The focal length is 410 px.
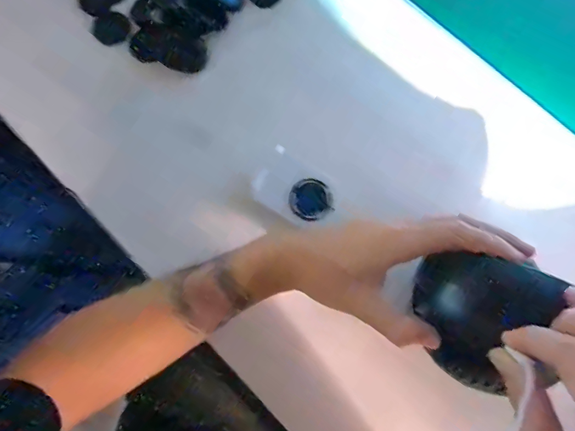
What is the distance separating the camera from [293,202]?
373 mm

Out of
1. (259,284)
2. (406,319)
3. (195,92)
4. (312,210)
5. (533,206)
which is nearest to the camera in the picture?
(406,319)

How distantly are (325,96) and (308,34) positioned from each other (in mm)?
74

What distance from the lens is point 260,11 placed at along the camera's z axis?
1.402 ft

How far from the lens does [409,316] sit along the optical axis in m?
0.265

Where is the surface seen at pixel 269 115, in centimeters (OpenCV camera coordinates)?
(-2.1, -11.8, 47.7)

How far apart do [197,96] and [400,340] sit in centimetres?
31.2

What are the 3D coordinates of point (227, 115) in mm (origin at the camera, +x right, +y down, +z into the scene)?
(-67, -112, 453)

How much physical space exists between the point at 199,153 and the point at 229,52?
0.112 meters

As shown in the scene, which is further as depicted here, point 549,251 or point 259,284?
point 549,251

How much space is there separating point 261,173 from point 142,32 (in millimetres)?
196

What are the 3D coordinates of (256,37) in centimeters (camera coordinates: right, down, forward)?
(-3.3, -19.2, 43.4)

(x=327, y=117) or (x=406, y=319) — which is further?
(x=327, y=117)

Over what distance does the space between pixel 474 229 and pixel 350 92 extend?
0.291 metres

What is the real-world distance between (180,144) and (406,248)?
0.273 meters

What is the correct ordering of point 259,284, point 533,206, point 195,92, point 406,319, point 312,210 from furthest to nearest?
point 533,206 > point 195,92 > point 312,210 > point 259,284 > point 406,319

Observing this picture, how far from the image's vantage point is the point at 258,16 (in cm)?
42.8

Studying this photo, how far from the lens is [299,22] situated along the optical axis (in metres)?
0.444

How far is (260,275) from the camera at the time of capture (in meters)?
0.311

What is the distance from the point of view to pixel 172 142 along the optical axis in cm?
43.0

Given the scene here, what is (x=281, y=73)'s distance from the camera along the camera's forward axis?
462mm

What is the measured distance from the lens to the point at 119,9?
422mm
